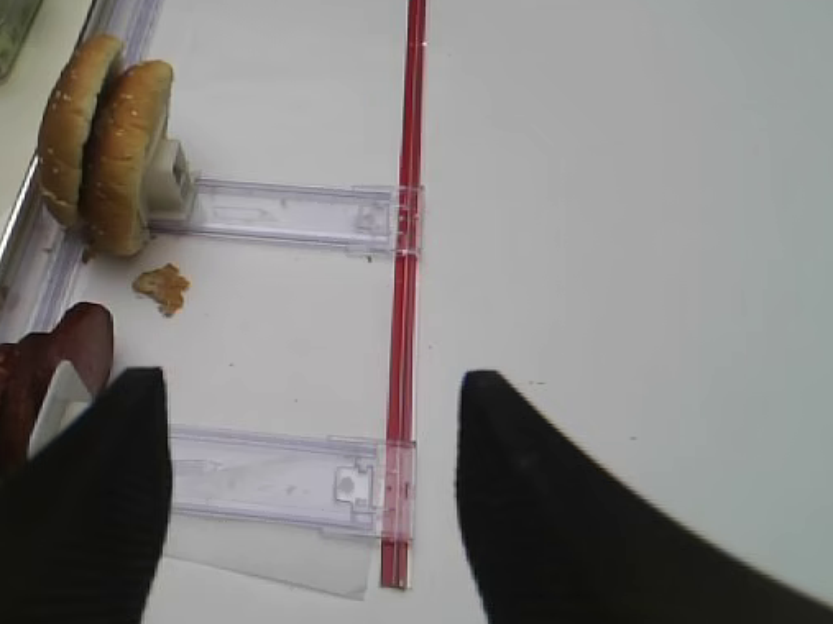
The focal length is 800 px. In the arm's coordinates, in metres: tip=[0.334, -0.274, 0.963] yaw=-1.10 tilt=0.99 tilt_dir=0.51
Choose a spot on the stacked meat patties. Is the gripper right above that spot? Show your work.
Stacked meat patties: pixel (32, 391)
Spot straight below the gripper: below the picture
Error right in the picture ≈ -0.105 m
Error up in the picture ≈ 0.067 m
Picture right, in the arm's axes = (cos(yaw), sin(yaw)) = (cos(-1.10), sin(-1.10)) = (0.454, -0.891)
Picture up, in the arm's axes = (-sin(yaw), cos(yaw)) = (0.891, 0.454)
Move = error right · picture right + error up · picture up = -0.105 · (0.454, -0.891) + 0.067 · (0.891, 0.454) = (0.012, 0.124) m
Target = tip + move = (0.334, -0.274) + (0.012, 0.124) = (0.346, -0.150) m
Distance to move = √(0.012² + 0.124²) = 0.125 m
Lined up (within 0.02 m)? 0.125 ≥ 0.02, so no
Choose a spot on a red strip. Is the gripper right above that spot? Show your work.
Red strip: pixel (409, 252)
Spot straight below the gripper: below the picture
Error right in the picture ≈ 0.033 m
Error up in the picture ≈ 0.158 m
Picture right, in the arm's axes = (cos(yaw), sin(yaw)) = (cos(-1.10), sin(-1.10)) = (0.454, -0.891)
Picture up, in the arm's axes = (-sin(yaw), cos(yaw)) = (0.891, 0.454)
Move = error right · picture right + error up · picture up = 0.033 · (0.454, -0.891) + 0.158 · (0.891, 0.454) = (0.156, 0.042) m
Target = tip + move = (0.334, -0.274) + (0.156, 0.042) = (0.490, -0.232) m
Distance to move = √(0.156² + 0.042²) = 0.162 m
Lined up (within 0.02 m)? 0.162 ≥ 0.02, so no
